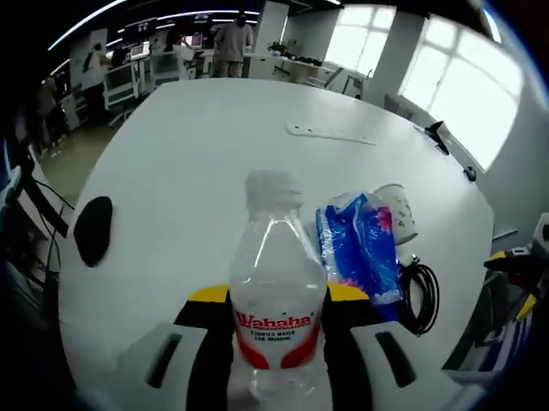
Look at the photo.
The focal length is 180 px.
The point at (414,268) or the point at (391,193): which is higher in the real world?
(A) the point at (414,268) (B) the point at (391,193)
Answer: B
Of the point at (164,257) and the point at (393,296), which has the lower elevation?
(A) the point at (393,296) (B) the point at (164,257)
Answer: B
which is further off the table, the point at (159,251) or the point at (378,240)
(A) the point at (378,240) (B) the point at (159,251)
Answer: A
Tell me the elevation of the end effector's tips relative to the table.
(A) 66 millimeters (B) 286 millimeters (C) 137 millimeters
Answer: A
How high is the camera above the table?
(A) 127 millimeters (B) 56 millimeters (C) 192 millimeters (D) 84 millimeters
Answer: C
